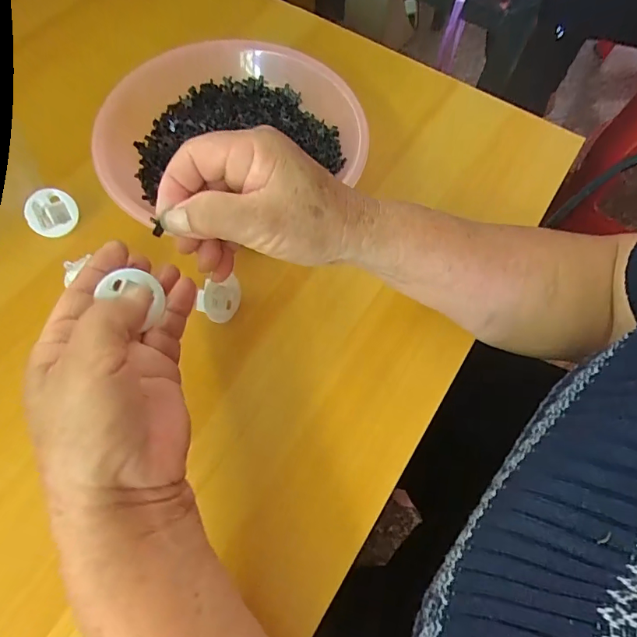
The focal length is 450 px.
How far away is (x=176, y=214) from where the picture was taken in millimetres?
221

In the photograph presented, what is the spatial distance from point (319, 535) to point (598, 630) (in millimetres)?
152

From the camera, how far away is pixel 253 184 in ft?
0.714

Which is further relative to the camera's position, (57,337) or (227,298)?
(227,298)

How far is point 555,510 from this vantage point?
0.528 ft

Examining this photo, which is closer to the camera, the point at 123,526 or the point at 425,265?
the point at 123,526

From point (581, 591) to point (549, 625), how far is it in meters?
0.015

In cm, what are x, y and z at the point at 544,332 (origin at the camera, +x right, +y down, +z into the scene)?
(13.7, 0.8, 27.4)

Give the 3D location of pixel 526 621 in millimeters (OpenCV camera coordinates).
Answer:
(63, 93, 138)

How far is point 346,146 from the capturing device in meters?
0.333

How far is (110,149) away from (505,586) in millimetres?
330

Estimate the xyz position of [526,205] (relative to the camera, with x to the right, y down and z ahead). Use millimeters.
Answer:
(196, -106, 425)

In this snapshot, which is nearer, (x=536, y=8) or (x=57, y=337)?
(x=57, y=337)

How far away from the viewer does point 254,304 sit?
0.308 m

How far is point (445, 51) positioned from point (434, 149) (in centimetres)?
30.4

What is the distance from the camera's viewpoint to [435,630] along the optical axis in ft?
0.528

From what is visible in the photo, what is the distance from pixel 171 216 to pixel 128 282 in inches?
1.55

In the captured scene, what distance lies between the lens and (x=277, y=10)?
1.496ft

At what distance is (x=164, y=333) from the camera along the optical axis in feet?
0.765

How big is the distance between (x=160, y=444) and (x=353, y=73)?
0.366 metres

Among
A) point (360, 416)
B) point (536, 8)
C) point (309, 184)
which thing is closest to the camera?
point (309, 184)

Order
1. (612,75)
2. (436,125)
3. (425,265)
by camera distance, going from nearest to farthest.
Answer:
1. (425,265)
2. (436,125)
3. (612,75)

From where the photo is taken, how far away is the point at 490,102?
39.4 centimetres
